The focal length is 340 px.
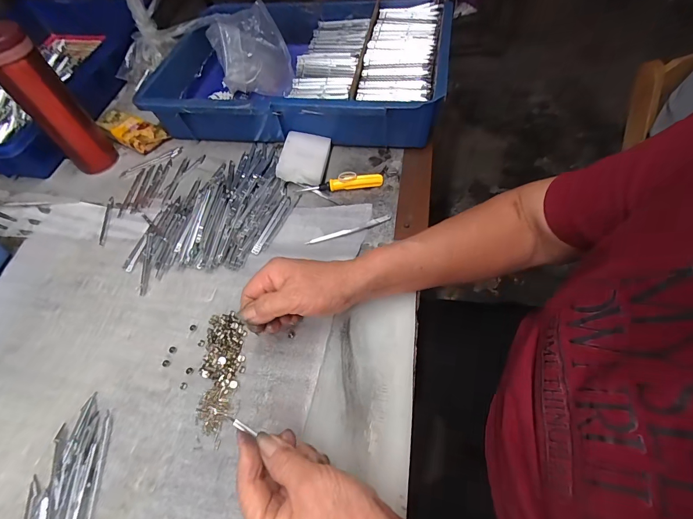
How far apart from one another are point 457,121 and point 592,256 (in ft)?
3.962

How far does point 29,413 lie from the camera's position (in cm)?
33.5

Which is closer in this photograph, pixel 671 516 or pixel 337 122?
pixel 671 516

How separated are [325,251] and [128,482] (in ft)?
0.913

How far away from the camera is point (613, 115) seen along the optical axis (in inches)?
62.31

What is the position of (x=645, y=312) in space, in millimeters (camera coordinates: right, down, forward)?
(181, 32, 208)

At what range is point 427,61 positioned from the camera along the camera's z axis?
18.22 inches

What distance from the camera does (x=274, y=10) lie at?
0.563 m

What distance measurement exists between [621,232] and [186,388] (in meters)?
0.384

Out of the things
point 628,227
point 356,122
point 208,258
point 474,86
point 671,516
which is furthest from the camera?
point 474,86

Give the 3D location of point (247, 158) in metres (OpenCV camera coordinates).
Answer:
(-0.142, -0.145, 0.496)

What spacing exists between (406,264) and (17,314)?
43.9 centimetres

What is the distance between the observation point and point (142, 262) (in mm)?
411

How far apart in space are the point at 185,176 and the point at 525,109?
1372mm

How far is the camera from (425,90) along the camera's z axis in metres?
0.437

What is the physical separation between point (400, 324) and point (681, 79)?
750 mm

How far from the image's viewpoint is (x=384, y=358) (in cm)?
32.9

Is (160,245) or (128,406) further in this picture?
(160,245)

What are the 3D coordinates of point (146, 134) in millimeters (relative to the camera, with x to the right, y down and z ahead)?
(-295, -184, 508)

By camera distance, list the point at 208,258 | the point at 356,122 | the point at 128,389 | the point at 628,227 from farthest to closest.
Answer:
1. the point at 356,122
2. the point at 208,258
3. the point at 128,389
4. the point at 628,227

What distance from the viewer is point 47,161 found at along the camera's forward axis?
0.495 meters

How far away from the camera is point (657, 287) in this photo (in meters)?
0.201

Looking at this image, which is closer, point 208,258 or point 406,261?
point 406,261
